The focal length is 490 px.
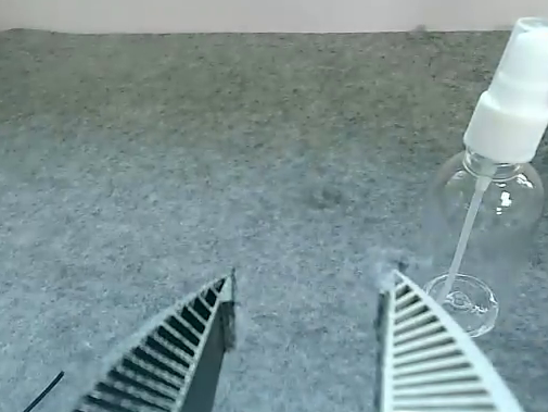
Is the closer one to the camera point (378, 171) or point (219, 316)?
point (219, 316)

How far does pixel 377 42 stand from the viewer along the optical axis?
1.390 ft

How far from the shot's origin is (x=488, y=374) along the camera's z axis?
3.60 inches

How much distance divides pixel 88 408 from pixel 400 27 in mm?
420

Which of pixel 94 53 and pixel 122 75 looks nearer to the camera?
pixel 122 75

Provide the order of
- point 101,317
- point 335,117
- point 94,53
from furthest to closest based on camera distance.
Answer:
1. point 94,53
2. point 335,117
3. point 101,317

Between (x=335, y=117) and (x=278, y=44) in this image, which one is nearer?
(x=335, y=117)

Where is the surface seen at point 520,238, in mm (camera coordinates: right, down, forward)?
(92, 12, 189)

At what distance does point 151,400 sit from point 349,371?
0.529 ft

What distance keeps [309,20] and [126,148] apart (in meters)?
0.204

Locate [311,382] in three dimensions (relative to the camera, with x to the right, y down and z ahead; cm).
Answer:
(1.8, 8.3, 23.2)

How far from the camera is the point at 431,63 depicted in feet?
1.293

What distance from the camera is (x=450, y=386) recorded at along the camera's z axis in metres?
0.090

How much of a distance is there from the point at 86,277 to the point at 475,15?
0.360 m

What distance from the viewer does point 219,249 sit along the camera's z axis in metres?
0.294

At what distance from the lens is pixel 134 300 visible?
0.907ft

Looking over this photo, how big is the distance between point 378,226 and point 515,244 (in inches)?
4.11

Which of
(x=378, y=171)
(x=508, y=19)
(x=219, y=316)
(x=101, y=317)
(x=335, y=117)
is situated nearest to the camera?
(x=219, y=316)

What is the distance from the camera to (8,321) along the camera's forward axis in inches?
10.93

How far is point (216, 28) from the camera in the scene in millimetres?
476

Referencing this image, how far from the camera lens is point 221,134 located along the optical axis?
36.8 cm

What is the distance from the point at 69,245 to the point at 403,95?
25.8 cm

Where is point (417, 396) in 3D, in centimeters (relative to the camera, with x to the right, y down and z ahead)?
(2.5, 3.4, 8.9)
